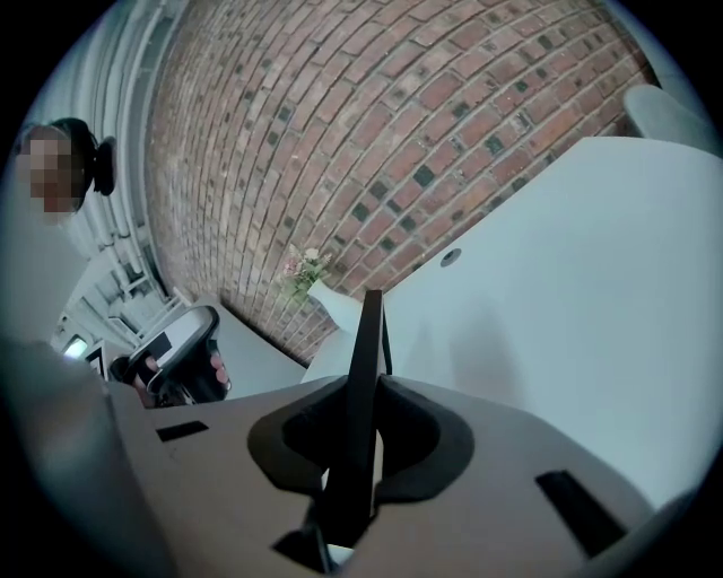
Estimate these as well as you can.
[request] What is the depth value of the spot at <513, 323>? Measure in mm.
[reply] 169 millimeters from the camera.
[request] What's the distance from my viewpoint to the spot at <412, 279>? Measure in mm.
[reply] The camera is 500 millimeters from the spot at <412, 279>.
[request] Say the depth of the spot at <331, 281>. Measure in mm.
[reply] 658 millimeters, roughly.
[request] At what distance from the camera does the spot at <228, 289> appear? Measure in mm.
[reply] That's 944 millimeters.
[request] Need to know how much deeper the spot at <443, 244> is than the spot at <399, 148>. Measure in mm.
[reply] Looks like 114 millimeters.
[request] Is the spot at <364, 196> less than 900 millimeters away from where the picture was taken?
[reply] yep
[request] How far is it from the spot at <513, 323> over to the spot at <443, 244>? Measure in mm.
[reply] Roughly 339 millimeters in a straight line.
